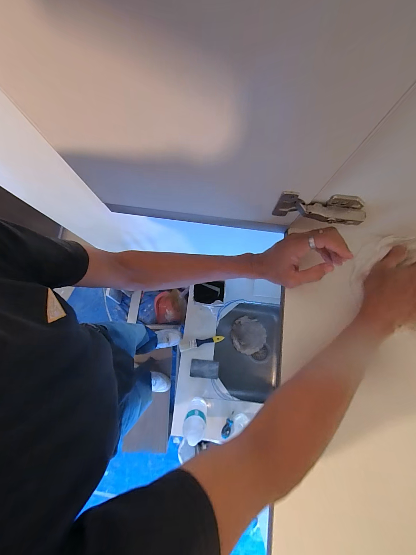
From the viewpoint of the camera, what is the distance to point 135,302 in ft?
6.054

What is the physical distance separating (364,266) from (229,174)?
0.889 feet

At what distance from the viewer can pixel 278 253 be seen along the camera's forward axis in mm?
346

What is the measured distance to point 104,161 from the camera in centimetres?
27.4

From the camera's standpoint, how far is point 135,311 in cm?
184.9

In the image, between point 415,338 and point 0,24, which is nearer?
point 0,24

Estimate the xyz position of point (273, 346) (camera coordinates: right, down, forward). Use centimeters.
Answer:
(32.5, 34.1, 110.4)

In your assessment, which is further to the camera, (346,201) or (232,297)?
(232,297)

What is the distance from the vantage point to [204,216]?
384 mm

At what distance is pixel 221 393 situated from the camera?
89.4 centimetres

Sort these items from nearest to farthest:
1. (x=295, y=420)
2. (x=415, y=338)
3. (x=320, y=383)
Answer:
(x=295, y=420) → (x=320, y=383) → (x=415, y=338)

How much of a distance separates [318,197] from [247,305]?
0.874m

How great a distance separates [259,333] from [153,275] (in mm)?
866

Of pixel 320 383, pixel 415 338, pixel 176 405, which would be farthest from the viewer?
pixel 176 405

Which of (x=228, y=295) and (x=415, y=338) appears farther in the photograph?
(x=228, y=295)

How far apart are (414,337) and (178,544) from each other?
0.406 metres

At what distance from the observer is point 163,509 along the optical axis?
170mm

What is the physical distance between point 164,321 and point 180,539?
1697 mm

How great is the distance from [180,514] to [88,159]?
360mm

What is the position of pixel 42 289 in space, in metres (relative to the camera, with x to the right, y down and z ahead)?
(-0.185, 0.014, 0.250)

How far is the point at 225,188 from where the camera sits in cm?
31.7

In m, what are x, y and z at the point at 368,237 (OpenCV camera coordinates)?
(0.272, -0.067, 0.380)

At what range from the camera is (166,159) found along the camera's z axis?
0.868 feet
